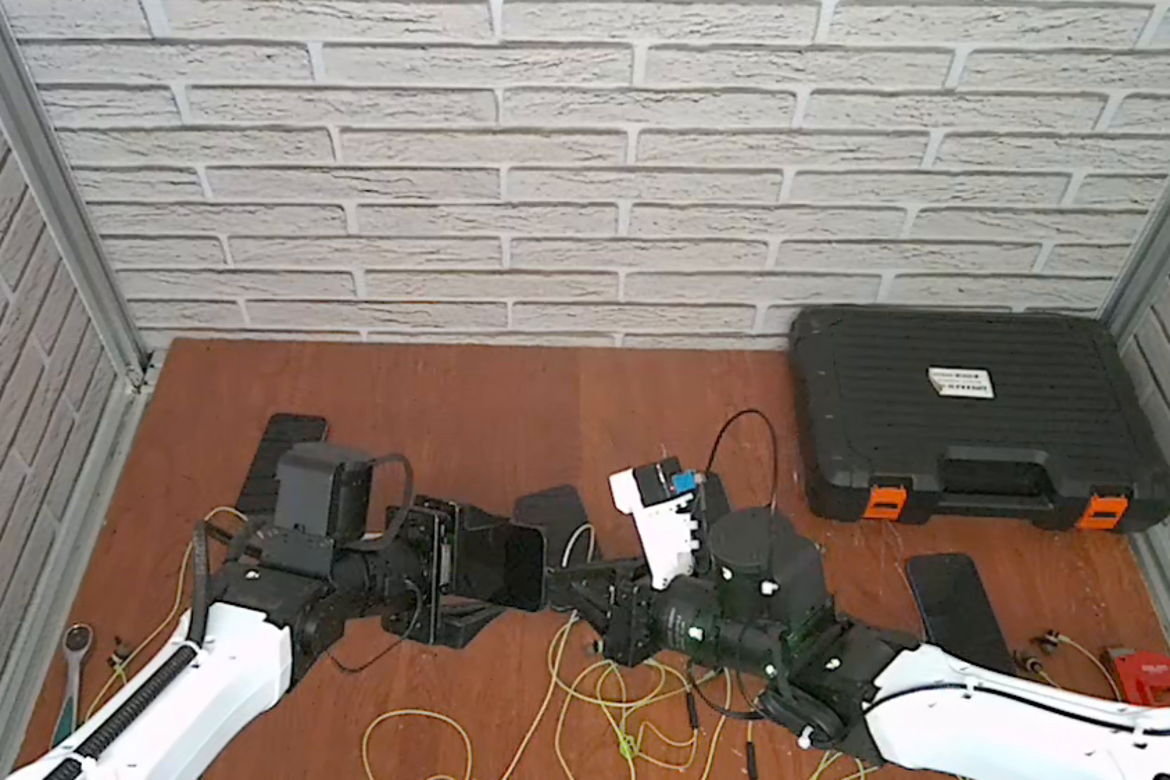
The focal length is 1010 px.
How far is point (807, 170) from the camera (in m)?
1.074
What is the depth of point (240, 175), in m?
1.077
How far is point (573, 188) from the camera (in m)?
1.093
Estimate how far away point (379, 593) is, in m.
0.725
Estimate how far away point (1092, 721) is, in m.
0.520
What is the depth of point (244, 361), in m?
1.238
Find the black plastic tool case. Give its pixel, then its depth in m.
(909, 415), 1.101 m
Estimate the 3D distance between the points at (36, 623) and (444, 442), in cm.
47.1
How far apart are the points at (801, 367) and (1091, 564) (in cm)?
37.1
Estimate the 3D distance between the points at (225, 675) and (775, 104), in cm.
77.5
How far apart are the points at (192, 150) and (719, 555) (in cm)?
74.1
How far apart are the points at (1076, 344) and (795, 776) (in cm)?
63.1
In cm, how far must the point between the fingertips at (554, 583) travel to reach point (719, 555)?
19.4
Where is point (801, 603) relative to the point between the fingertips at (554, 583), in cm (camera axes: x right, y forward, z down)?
16.0, -16.5, -0.7
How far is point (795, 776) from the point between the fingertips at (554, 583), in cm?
30.4
